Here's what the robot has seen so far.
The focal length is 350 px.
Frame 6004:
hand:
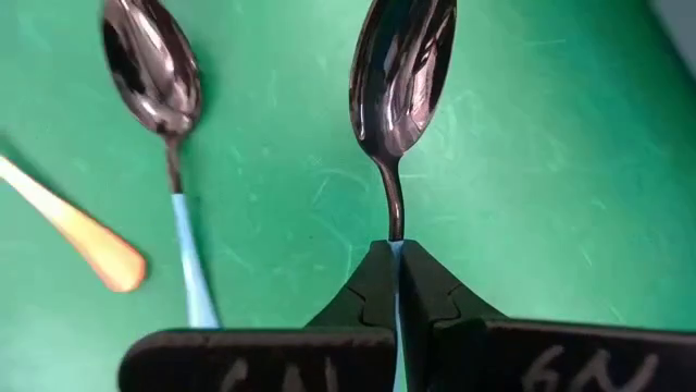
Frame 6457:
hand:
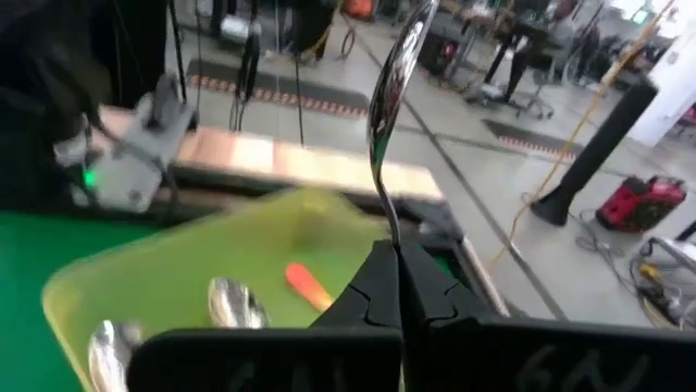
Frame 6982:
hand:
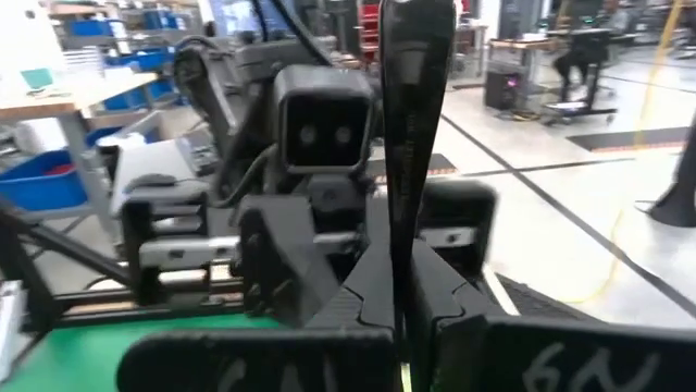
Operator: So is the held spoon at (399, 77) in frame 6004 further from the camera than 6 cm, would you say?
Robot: Yes
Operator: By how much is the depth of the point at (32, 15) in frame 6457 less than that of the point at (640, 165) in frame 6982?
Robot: 271.3 cm
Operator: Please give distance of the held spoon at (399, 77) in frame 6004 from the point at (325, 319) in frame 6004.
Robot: 7.1 cm
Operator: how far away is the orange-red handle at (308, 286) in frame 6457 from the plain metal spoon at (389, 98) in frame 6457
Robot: 20.8 cm
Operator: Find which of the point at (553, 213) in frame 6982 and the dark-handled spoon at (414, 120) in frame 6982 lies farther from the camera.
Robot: The point at (553, 213) in frame 6982
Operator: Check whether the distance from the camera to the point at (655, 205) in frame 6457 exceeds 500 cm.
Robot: No
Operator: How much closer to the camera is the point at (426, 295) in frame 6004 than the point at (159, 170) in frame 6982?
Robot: 98.0 cm
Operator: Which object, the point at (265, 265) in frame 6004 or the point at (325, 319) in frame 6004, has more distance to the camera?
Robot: The point at (265, 265) in frame 6004
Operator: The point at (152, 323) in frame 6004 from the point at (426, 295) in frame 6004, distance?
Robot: 17.8 cm
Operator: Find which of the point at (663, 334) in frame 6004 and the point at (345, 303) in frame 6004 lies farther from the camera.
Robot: The point at (345, 303) in frame 6004
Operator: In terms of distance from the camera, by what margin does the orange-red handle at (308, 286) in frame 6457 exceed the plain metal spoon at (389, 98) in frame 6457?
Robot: 17.8 cm
